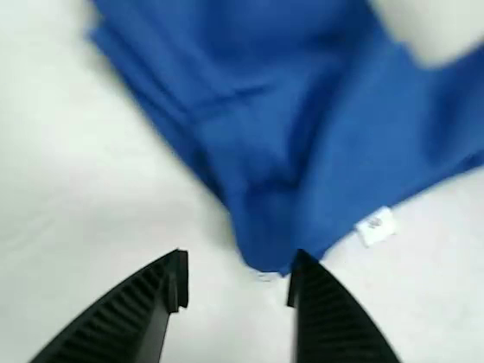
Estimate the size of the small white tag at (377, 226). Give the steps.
True span ≈ 1.5 cm
Edge pixels: (361, 236), (392, 218)
Span in the image = sqrt((392 - 361)^2 + (236 - 218)^2) = 36 px
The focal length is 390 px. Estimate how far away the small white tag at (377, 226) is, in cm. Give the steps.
Distance from the camera = focal length * true span / span in the image = 390 * 1.5 / 36 = 16.2 cm
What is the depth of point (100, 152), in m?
0.182
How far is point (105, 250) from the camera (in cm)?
20.0
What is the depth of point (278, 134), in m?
0.164
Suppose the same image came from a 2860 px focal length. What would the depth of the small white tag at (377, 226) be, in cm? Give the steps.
Distance from the camera = focal length * true span / span in the image = 2860 * 1.5 / 36 = 119.2 cm
